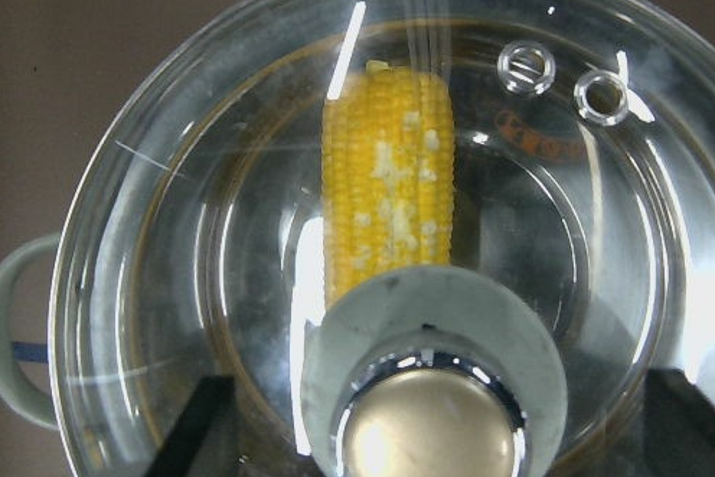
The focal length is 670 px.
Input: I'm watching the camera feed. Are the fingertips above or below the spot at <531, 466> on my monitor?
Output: above
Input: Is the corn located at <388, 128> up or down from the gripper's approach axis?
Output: up
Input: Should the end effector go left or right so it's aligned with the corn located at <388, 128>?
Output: left
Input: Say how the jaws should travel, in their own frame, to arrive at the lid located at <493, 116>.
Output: right by 3.4 centimeters; up by 5.5 centimeters; forward by 13.3 centimeters
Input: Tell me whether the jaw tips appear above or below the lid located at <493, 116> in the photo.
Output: below
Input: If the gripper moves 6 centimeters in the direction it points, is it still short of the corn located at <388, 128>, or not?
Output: yes
